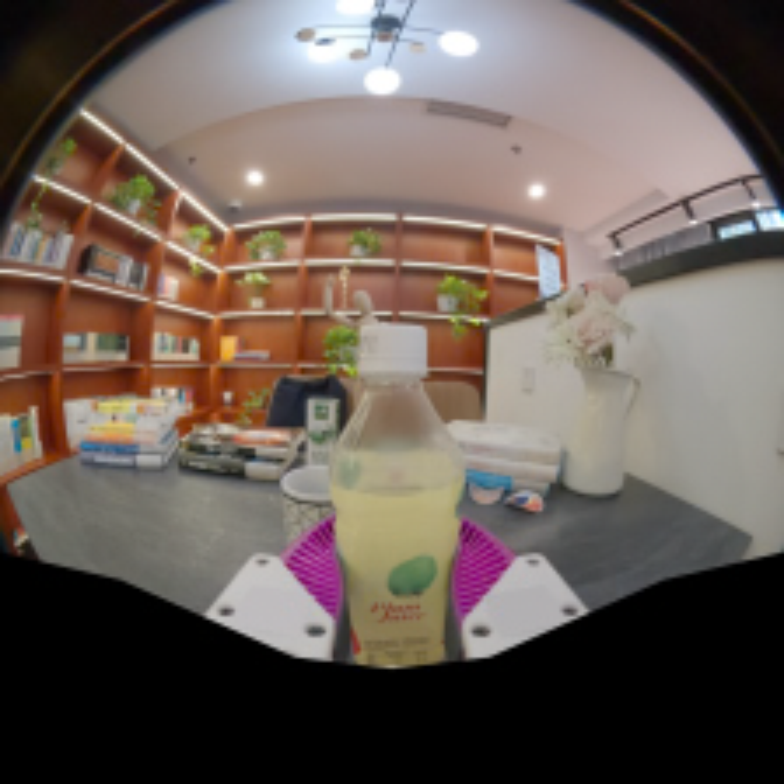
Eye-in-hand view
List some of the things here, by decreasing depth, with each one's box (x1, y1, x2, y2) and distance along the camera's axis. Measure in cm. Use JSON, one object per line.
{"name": "green potted plant", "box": [234, 388, 270, 427], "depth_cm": 250.5}
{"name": "book", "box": [220, 336, 245, 360], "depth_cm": 240.9}
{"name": "green potted plant", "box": [322, 326, 357, 378], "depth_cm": 240.1}
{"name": "green potted plant", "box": [234, 273, 270, 308], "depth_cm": 237.1}
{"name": "wooden bookshelf", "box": [0, 116, 546, 532], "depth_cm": 234.5}
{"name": "green potted plant", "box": [438, 276, 486, 340], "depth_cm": 234.4}
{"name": "white flower vase", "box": [438, 294, 458, 312], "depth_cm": 233.8}
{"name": "green potted plant", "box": [350, 228, 382, 259], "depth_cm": 230.8}
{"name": "green potted plant", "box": [245, 231, 287, 259], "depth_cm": 226.1}
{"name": "green potted plant", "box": [182, 224, 214, 256], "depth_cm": 184.7}
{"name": "green white carton", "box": [304, 399, 340, 466], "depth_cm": 53.3}
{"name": "white flower vase", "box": [560, 368, 640, 497], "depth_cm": 40.2}
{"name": "pink flower bouquet", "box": [546, 273, 634, 368], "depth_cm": 38.5}
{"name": "white patterned cup", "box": [280, 466, 332, 542], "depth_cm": 23.0}

